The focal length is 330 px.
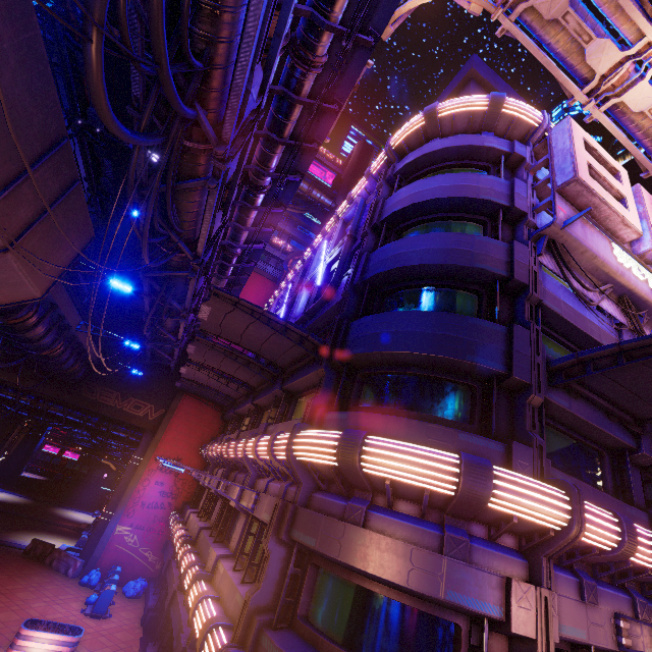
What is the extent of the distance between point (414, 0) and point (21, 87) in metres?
12.5

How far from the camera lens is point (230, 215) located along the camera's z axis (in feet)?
52.2

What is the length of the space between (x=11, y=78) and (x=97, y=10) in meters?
4.17

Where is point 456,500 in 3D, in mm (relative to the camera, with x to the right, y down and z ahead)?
(2411, 3218, 6004)

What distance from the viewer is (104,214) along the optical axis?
24.4 metres

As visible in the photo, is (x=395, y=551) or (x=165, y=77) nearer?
(x=165, y=77)

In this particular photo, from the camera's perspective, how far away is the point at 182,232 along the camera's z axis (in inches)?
429

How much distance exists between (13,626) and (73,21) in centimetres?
2559

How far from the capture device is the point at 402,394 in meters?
8.51

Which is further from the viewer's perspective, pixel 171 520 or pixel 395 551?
pixel 171 520

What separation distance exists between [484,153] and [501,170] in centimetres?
112

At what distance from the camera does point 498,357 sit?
315 inches

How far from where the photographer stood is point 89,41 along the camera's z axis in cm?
346

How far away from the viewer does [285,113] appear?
9945 mm

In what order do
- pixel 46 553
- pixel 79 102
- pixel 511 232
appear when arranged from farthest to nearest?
pixel 46 553, pixel 79 102, pixel 511 232

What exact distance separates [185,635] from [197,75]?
52.3 ft

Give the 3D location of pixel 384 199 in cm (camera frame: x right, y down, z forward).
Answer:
(239, -519, 1333)

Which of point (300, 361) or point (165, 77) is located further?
point (300, 361)

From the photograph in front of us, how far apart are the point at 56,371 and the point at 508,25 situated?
28.7 meters

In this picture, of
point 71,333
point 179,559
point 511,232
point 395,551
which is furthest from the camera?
point 71,333

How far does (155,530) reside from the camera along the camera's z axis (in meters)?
22.7

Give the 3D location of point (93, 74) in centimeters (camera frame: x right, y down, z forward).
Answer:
(-268, -289, 376)

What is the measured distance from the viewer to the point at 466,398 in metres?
8.20
